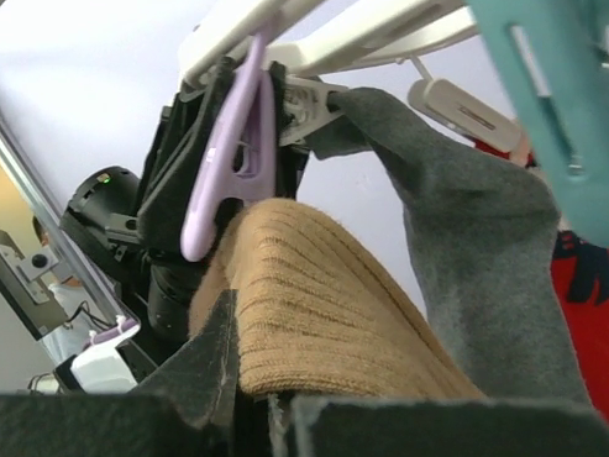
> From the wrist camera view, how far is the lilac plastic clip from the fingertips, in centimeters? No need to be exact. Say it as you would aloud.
five centimetres
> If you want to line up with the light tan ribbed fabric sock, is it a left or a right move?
right
